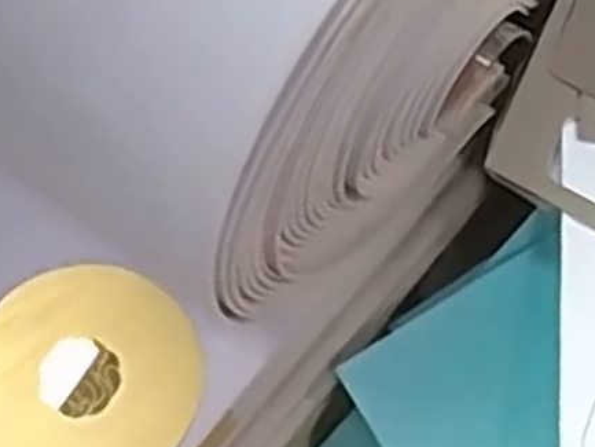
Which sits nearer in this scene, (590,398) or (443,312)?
(590,398)

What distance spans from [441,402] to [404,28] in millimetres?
120

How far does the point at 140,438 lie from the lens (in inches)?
10.59

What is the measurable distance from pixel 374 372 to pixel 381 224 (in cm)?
4.4

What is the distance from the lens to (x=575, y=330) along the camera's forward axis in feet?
0.896

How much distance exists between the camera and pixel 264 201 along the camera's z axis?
207mm

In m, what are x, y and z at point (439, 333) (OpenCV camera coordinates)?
(0.041, 0.031, 0.295)

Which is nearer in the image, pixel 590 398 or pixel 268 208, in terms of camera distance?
pixel 268 208

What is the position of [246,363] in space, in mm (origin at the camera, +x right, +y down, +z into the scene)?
(-13, 36, 270)

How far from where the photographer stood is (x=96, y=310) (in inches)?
10.96

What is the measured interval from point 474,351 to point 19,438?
0.407ft

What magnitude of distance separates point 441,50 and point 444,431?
11.5cm

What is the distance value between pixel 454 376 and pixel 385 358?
0.020m

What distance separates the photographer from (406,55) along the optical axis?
0.221 metres

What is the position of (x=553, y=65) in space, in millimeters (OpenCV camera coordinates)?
(72, -45, 292)

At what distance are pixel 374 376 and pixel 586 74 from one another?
0.105 meters

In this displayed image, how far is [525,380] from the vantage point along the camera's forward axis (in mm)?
291

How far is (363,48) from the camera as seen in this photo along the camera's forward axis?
20.6 centimetres

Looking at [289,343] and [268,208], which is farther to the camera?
[289,343]

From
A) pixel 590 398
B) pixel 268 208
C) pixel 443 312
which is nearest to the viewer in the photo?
pixel 268 208

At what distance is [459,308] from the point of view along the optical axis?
29.5 cm

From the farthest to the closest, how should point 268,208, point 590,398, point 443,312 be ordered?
point 443,312, point 590,398, point 268,208

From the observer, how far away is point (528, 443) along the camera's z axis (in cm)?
29.1
